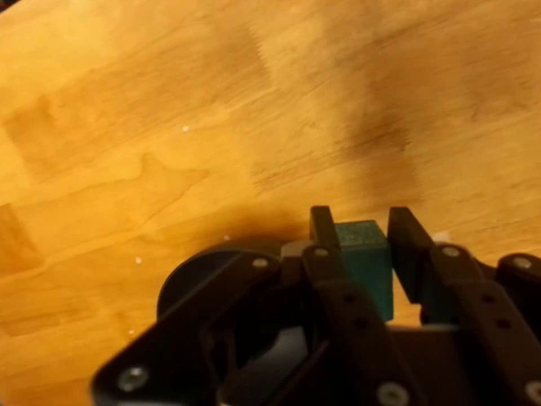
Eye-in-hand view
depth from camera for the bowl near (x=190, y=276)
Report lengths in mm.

Estimated at 331 millimetres.

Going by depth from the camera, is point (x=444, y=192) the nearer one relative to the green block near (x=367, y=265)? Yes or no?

No

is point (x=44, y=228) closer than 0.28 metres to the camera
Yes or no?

No

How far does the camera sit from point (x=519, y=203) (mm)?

Roughly 306 millimetres from the viewpoint.

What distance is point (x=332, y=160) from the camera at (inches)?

13.3 inches or so.

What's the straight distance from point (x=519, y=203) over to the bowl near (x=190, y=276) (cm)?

Around 26.0 centimetres.

